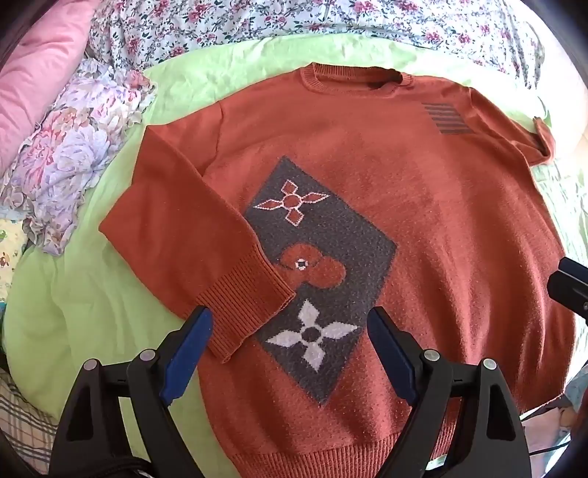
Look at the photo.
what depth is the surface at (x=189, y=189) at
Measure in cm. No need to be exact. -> The surface at (x=189, y=189) sits about 25 centimeters away.
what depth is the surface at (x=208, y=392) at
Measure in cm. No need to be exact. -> The surface at (x=208, y=392) sits about 17 centimeters away.
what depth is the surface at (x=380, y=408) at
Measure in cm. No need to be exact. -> The surface at (x=380, y=408) sits about 14 centimeters away.
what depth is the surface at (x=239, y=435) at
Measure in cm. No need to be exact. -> The surface at (x=239, y=435) sits about 14 centimeters away.
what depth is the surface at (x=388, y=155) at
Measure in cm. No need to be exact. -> The surface at (x=388, y=155) sits about 27 centimeters away.
